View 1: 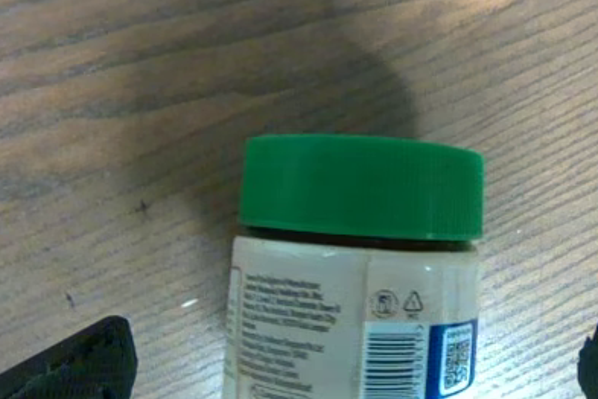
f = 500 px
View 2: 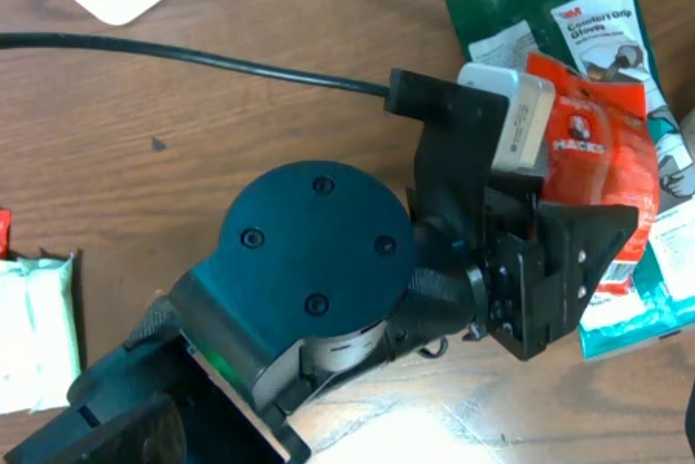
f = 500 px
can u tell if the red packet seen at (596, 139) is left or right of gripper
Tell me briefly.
It's right for the red packet seen at (596, 139).

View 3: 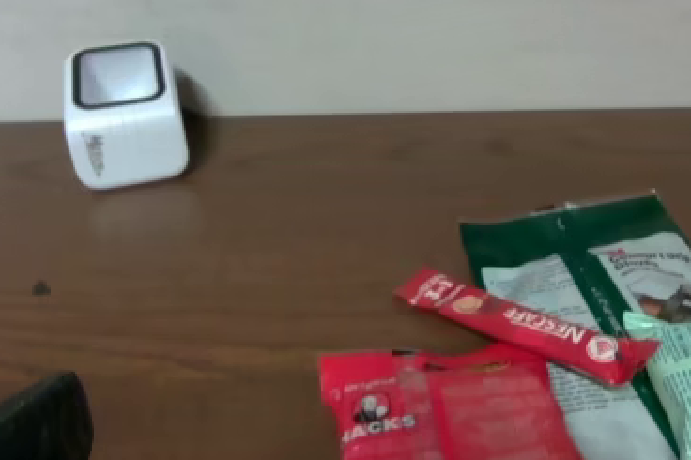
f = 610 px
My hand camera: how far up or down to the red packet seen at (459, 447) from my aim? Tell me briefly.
A correction of 12.4 centimetres down.

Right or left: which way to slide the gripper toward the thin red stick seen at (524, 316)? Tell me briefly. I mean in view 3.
Right!

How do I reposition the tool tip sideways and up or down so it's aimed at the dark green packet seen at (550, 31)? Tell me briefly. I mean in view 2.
You'd go 9.5 centimetres to the right and 6.0 centimetres up.

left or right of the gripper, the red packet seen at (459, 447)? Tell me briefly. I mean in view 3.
Right for the red packet seen at (459, 447).

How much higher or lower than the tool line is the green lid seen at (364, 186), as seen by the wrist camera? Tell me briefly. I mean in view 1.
Move 2.2 centimetres up.

